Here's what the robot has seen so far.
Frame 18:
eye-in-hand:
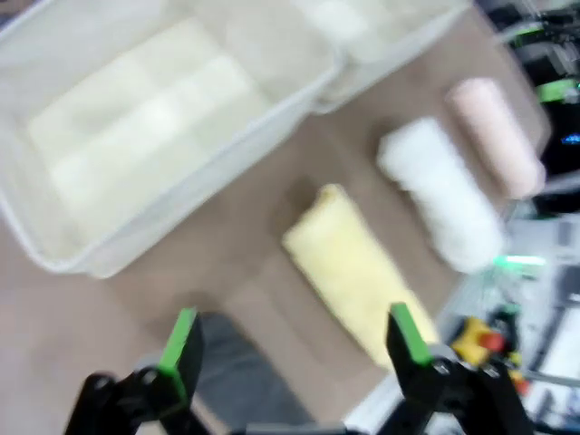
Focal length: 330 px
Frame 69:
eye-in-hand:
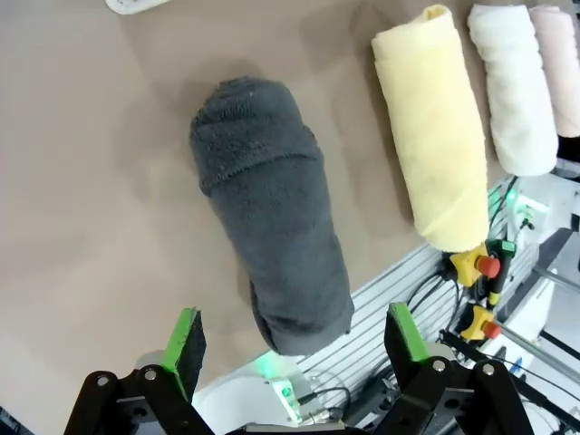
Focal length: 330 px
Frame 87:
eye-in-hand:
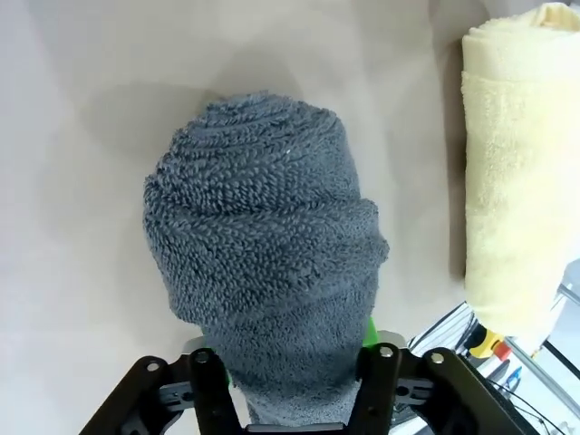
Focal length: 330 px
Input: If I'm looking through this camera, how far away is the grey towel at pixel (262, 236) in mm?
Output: Approx. 82 mm
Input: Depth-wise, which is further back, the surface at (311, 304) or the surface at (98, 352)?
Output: The surface at (98, 352)
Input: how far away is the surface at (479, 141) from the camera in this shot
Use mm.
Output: Approx. 152 mm
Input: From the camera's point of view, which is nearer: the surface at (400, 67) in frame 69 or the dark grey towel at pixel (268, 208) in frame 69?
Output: The dark grey towel at pixel (268, 208) in frame 69
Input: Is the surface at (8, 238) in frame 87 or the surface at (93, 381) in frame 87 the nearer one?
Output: The surface at (8, 238) in frame 87
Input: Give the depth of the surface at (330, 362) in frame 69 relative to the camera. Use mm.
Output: Approx. 558 mm
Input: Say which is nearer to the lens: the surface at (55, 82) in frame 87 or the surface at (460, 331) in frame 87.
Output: The surface at (55, 82) in frame 87
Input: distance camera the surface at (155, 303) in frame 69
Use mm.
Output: Approx. 250 mm
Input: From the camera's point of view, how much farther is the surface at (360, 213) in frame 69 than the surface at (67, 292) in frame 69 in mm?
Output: Approx. 91 mm
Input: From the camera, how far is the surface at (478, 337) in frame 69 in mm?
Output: Approx. 681 mm
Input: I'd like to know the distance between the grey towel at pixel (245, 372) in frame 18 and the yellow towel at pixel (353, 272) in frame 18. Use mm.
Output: Approx. 138 mm
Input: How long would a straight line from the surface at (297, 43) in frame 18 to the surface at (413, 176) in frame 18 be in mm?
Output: Approx. 202 mm
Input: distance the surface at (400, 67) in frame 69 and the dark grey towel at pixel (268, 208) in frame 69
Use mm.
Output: Approx. 156 mm
